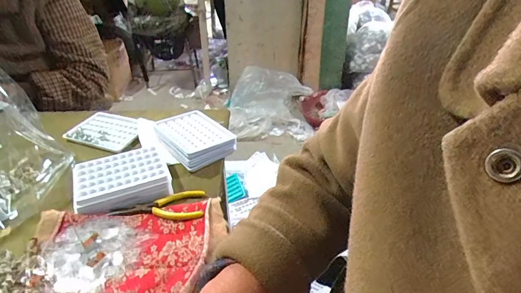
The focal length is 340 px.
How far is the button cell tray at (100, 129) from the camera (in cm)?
62.9
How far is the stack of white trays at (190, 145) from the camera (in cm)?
59.0
